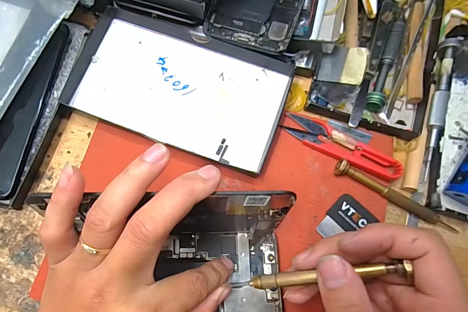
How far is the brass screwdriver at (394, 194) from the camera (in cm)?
25.0
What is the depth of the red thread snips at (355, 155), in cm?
25.9
